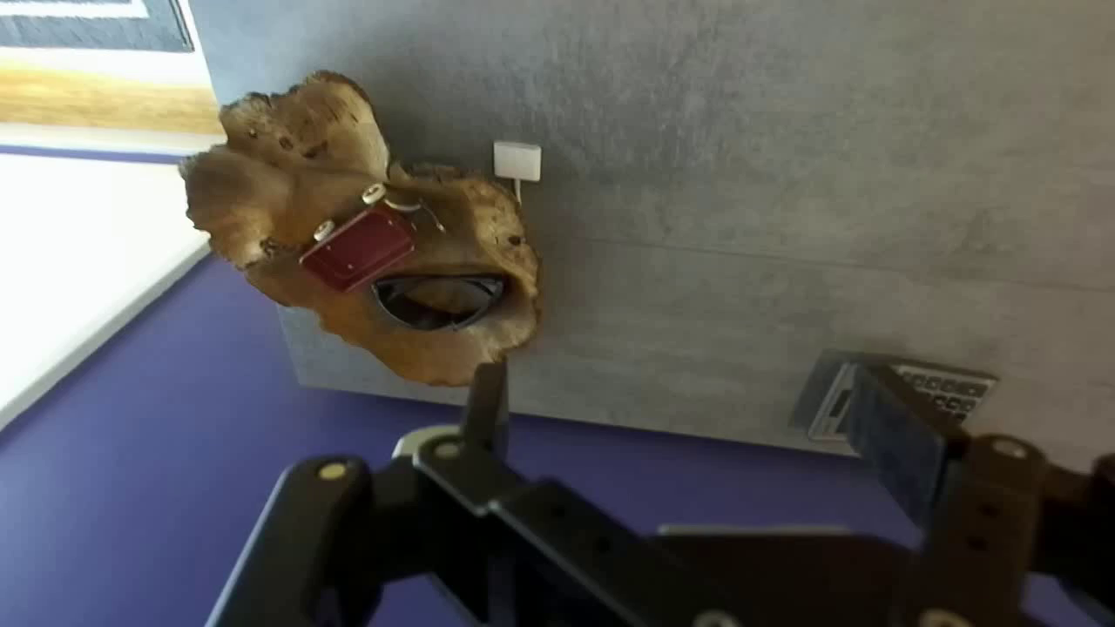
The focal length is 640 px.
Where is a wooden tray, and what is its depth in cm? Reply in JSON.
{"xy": [287, 192], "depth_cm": 53.0}
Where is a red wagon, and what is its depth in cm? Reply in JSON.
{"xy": [360, 252], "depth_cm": 54.3}
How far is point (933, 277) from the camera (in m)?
0.531
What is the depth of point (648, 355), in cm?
62.4
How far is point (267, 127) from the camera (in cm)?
49.0
